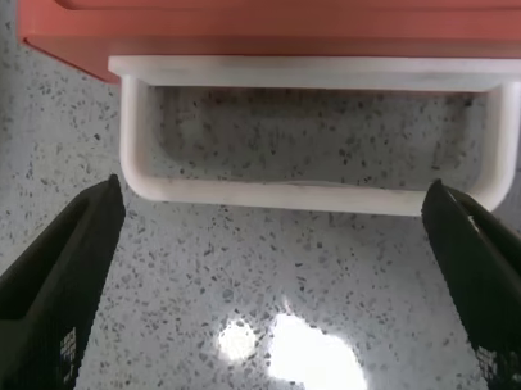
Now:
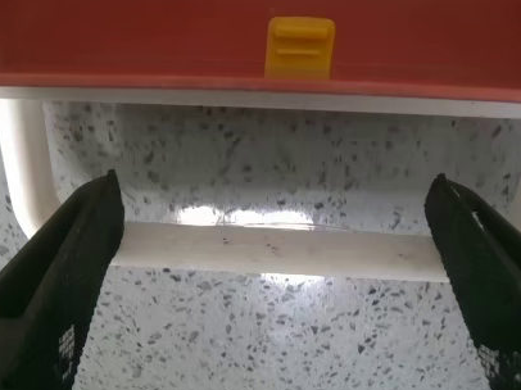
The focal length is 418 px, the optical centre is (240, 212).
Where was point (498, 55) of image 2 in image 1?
[427, 293]
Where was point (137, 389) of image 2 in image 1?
out of view
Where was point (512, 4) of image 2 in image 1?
[432, 262]
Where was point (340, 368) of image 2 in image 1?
out of view
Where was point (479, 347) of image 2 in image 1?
on the gripper
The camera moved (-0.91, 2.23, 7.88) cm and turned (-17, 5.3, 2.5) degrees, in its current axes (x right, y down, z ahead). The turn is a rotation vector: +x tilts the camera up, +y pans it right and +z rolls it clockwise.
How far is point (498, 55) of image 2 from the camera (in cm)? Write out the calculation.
Match in image 1: (427, 293)
Lens distortion: small
With the camera's turn undone = (427, 293) rotated by (17, -5.3, -2.5) degrees = (381, 160)
Parallax in x = 381 - 498 = -117 px
Pixels from centre = 381 - 240 = 141 px
Depth = (focal length · move right - pixels from centre · move ahead) / parallax = (418 · (-0.91) - 141 · 7.88) / (-117) = (-380.38 - 1111.08) / (-117) = -1491.46 / (-117) = 12.7 cm
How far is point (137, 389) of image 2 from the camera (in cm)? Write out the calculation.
Match in image 1: out of view, so can't triangulate
Estimated depth ≈ 18.3 cm
